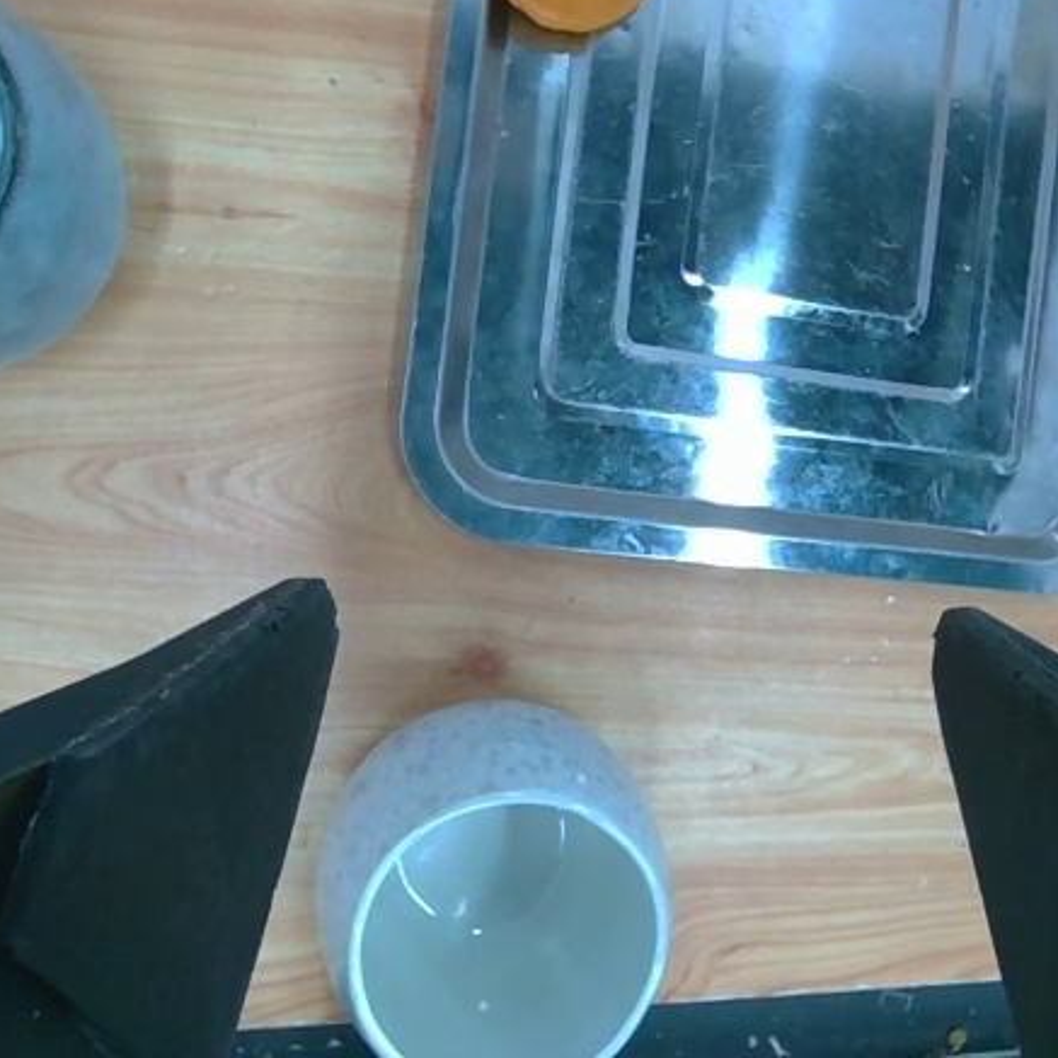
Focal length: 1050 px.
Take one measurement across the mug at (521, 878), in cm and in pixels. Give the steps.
Physical size ≈ 8.7 cm
Edge pixels: (320, 878), (666, 878)
Size in pixels = 666 - 320 = 346 px
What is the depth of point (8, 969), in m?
0.074
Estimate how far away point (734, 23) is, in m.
0.349
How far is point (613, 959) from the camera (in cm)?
27.6
